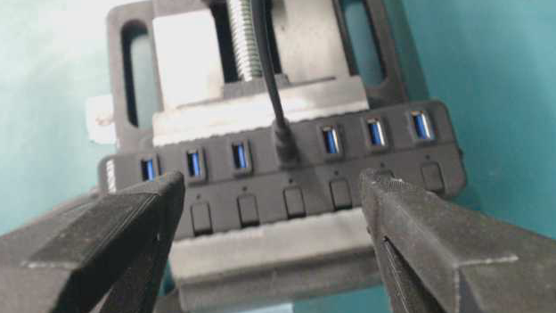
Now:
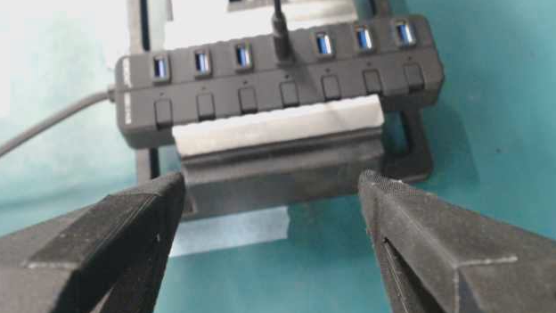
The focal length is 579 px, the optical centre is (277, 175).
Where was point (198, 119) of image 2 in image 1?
[193, 234]
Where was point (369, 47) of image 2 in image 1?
[382, 144]
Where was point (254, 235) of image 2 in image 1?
out of view
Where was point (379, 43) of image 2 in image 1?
[393, 138]
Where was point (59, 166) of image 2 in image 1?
hidden
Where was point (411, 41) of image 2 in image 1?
[429, 136]
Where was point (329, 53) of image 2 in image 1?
[337, 151]
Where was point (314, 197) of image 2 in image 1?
[321, 297]
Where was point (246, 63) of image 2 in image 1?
[245, 165]
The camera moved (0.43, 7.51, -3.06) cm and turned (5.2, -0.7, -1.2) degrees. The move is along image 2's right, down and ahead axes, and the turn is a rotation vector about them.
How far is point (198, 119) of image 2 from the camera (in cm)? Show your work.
In image 1: (193, 234)
Lens distortion: small
With the camera's turn undone = (193, 234) rotated by (-5.2, 0.7, 1.2) degrees = (197, 286)
Disparity in y = 286 - 119 = 167 px
Pixels from centre = 286 - 175 = 111 px
Depth = (focal length × move down - pixels from centre × move ahead) / disparity = (579 × 7.51 - 111 × (-3.06)) / 167 = (4348.29 - (-339.66)) / 167 = 4687.95 / 167 = 28.1 cm
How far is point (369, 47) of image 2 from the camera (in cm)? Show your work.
In image 1: (382, 144)
Lens distortion: small
With the camera's turn undone = (382, 144) rotated by (-5.2, 0.7, 1.2) degrees = (389, 199)
Disparity in y = 199 - 47 = 152 px
Pixels from centre = 199 - 175 = 24 px
Depth = (focal length × move down - pixels from centre × move ahead) / disparity = (579 × 7.51 - 24 × (-3.06)) / 152 = (4348.29 - (-73.44)) / 152 = 4421.73 / 152 = 29.1 cm
